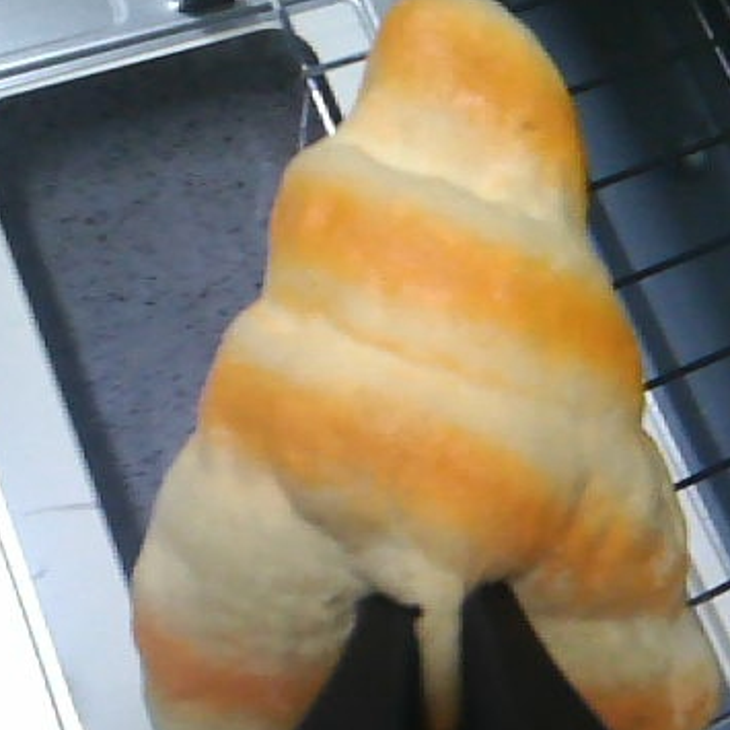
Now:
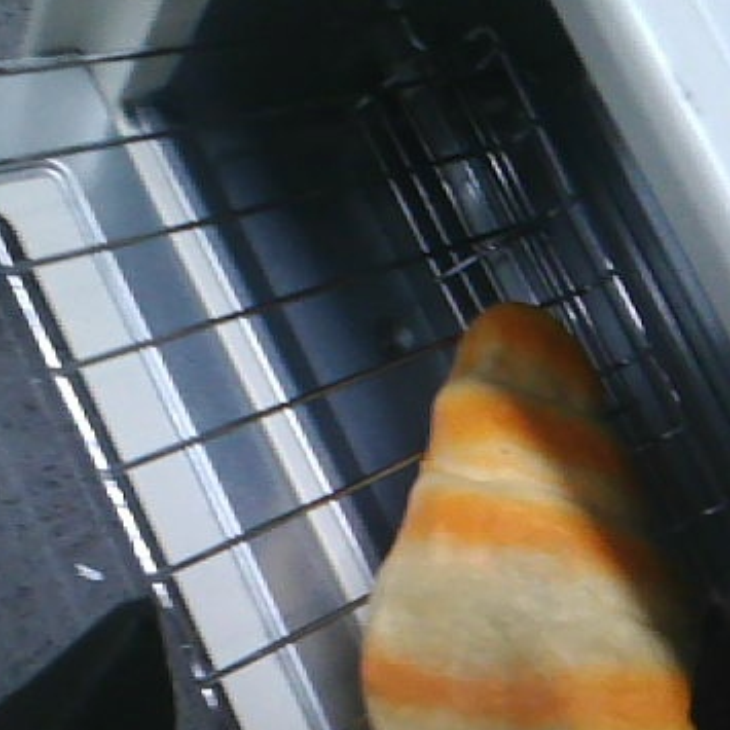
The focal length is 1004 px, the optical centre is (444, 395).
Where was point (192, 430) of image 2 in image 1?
hidden
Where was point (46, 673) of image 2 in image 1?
on the gripper
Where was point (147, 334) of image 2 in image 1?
hidden
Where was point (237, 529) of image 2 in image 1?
hidden
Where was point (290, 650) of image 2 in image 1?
hidden
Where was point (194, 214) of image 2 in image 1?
hidden
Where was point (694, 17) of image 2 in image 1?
out of view
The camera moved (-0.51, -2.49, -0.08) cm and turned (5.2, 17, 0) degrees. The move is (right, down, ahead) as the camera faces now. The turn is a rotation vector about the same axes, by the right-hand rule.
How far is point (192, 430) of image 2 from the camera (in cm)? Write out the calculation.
Match in image 1: hidden, so can't triangulate
Estimated depth: about 26.0 cm
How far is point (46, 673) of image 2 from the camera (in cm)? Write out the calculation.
Match in image 1: it moves with the camera, so can't triangulate
Estimated depth: about 9.4 cm
